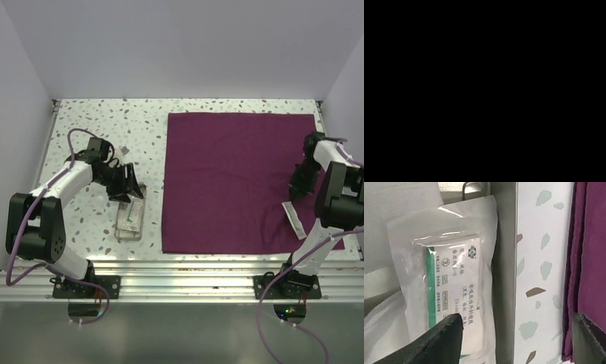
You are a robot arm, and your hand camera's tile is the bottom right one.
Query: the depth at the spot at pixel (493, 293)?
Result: around 22.0 centimetres
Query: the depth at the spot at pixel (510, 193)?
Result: around 16.3 centimetres
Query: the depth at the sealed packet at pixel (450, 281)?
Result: around 18.3 centimetres
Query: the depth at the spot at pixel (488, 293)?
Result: around 20.9 centimetres
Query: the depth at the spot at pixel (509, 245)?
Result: around 18.3 centimetres
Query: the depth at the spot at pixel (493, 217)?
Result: around 18.4 centimetres
